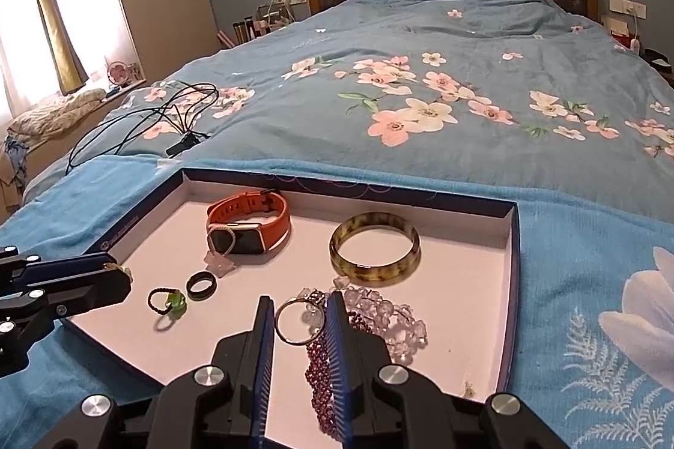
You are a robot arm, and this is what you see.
(1) will need to grip the orange watch located at (230, 235), how wide is it
Report lengths in cm. Just the number.
Solution: 6.2
(2) So which is further, the jewelry tray located at (464, 287) or the orange watch located at (230, 235)?
Solution: orange watch
(3) Distance of the jewelry tray located at (464, 287) relative to the orange watch located at (230, 235), in cm? Just the number.
Solution: 16.4
